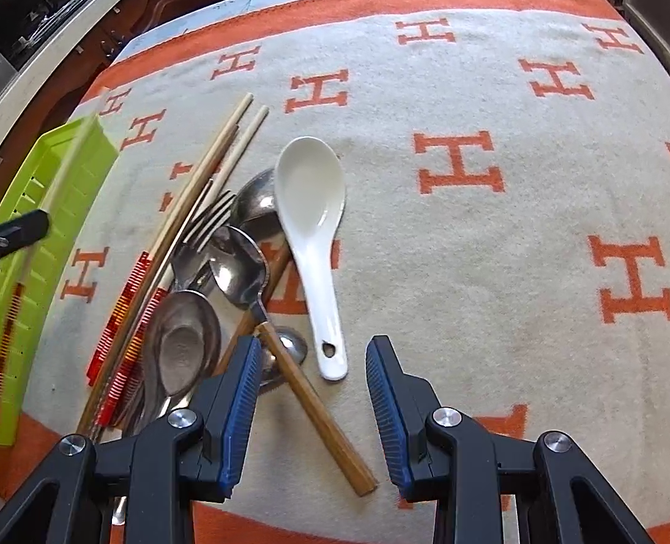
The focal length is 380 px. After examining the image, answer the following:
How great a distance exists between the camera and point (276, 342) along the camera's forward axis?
0.523 feet

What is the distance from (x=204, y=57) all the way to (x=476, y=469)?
0.408 metres

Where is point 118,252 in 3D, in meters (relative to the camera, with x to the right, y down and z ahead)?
(-0.154, -0.013, 0.235)

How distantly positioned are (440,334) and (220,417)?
0.349 ft

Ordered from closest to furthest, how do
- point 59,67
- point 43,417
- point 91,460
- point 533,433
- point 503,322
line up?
point 91,460 < point 533,433 < point 503,322 < point 43,417 < point 59,67

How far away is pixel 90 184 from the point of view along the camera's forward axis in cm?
26.6

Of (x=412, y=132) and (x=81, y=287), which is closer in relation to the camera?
(x=412, y=132)

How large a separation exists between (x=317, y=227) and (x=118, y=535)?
0.695ft

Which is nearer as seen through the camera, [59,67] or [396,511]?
[396,511]

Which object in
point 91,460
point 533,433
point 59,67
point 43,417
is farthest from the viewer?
point 59,67

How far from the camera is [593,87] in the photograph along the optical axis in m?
0.190

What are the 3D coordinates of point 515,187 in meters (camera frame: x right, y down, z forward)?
(0.095, -0.043, 0.177)

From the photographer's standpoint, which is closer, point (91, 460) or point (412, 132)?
point (91, 460)

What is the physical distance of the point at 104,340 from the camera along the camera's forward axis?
0.200m

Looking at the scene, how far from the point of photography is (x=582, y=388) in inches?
5.07

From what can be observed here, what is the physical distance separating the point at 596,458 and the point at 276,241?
191 mm

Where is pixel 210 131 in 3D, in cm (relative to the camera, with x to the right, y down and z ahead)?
(-9.6, -10.8, 26.4)

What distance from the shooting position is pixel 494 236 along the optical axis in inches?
6.68

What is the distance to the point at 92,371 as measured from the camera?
193 mm

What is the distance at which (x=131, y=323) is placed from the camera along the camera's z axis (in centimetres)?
20.1

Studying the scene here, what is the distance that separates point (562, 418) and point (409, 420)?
0.093m

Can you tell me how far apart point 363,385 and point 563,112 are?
200 millimetres

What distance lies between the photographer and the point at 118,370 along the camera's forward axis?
184 mm
